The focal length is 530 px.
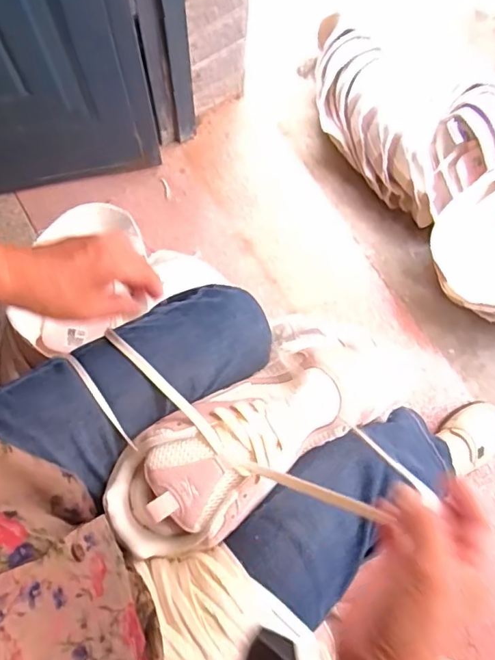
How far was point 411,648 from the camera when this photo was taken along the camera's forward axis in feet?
0.843

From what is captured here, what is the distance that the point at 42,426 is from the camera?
414 mm

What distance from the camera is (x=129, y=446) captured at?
1.441 feet

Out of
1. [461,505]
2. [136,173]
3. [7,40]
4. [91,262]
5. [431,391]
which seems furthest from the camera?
[136,173]

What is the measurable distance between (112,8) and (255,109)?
425 mm

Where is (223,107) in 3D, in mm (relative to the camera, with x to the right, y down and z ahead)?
(-50, -446, 1070)

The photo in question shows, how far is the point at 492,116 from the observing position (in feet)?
3.182

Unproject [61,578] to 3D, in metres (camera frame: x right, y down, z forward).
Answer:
(-0.113, 0.150, 0.311)

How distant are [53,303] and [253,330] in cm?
18.0

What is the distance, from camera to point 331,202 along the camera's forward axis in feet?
3.456

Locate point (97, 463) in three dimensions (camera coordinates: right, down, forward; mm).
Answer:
(-125, 111, 430)

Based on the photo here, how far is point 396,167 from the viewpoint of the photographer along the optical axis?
954mm

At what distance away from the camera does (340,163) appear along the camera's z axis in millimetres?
1081

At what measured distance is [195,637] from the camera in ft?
1.225

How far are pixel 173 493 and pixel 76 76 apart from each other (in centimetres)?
65.5

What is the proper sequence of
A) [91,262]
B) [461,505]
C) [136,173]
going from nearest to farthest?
[461,505]
[91,262]
[136,173]

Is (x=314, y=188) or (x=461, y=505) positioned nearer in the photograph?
(x=461, y=505)

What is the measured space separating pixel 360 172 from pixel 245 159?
22.3 cm

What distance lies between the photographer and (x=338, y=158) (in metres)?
1.081

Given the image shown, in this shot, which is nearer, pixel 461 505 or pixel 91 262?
pixel 461 505

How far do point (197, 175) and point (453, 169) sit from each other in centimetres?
48.8

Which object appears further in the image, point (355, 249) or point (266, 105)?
point (266, 105)

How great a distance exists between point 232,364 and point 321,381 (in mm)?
79
